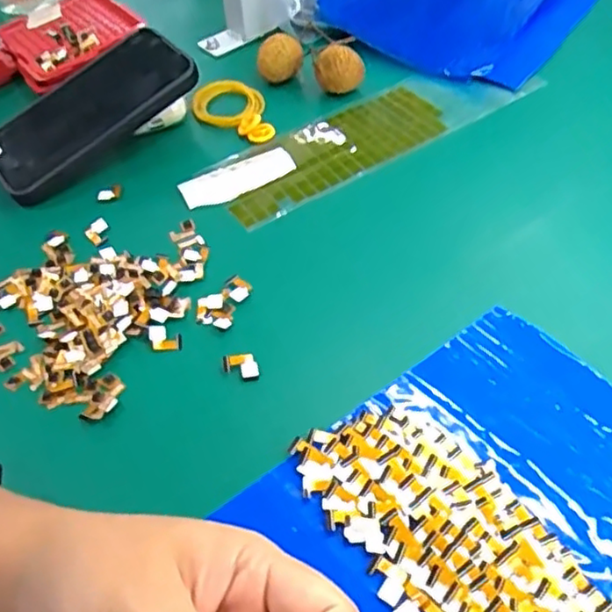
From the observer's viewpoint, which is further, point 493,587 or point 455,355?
point 455,355

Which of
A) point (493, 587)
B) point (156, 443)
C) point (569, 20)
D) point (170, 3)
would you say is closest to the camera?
point (493, 587)

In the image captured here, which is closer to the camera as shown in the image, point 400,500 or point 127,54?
point 400,500

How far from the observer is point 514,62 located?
51.9 cm

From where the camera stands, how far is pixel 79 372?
0.337 meters

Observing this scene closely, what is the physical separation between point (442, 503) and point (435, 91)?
343 mm

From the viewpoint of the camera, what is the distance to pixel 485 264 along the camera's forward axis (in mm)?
408

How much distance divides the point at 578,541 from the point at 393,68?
391 mm

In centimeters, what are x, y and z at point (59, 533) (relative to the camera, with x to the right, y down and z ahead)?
(-8.6, 7.9, 21.6)

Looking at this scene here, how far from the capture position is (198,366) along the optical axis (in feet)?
1.129

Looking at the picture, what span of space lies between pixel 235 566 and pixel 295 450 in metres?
0.113

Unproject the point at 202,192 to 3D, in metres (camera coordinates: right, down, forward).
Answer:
(-0.071, -0.077, 0.438)

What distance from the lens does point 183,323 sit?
365 millimetres

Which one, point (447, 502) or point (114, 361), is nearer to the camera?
point (447, 502)

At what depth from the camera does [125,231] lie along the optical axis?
41.8 cm

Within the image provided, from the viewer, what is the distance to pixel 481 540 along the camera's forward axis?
0.919ft

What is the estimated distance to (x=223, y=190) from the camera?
0.441 m

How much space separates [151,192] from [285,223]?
98 millimetres

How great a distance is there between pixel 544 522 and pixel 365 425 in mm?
89

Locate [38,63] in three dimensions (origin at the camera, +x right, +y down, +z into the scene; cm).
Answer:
(-21.7, -19.6, 51.5)

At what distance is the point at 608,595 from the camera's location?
0.266m

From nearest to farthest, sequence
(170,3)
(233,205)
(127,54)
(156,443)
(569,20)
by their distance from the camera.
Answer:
(156,443) → (233,205) → (127,54) → (569,20) → (170,3)

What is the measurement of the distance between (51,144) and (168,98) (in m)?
0.087
